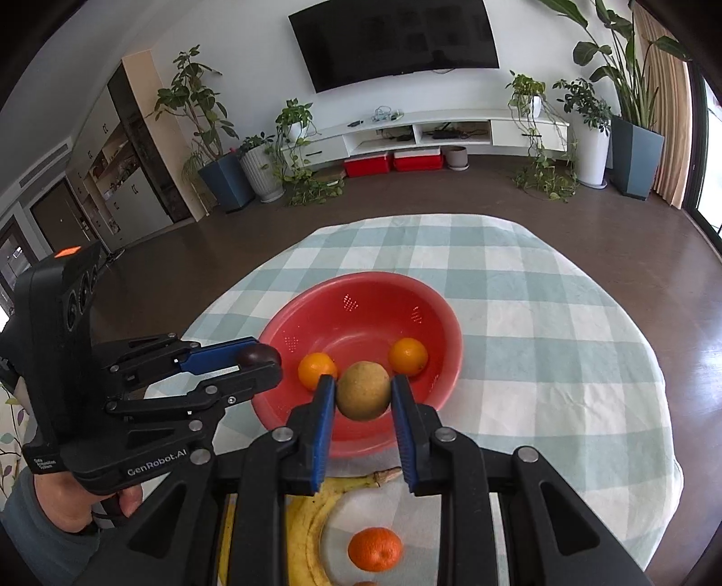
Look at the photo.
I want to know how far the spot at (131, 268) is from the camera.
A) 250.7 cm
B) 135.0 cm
A) 250.7 cm

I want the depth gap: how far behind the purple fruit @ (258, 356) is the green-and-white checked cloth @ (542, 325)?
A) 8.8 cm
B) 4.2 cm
A) 8.8 cm

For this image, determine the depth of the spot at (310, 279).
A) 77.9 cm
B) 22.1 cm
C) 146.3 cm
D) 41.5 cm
D) 41.5 cm

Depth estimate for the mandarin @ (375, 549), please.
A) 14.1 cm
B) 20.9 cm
A) 14.1 cm

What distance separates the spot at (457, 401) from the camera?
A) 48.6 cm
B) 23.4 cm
B) 23.4 cm

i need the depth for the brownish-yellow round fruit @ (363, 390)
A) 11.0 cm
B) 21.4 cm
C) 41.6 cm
A) 11.0 cm

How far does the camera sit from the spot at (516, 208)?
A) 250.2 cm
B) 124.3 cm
B) 124.3 cm

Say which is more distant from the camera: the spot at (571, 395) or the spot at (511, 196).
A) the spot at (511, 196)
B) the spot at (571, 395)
A) the spot at (511, 196)

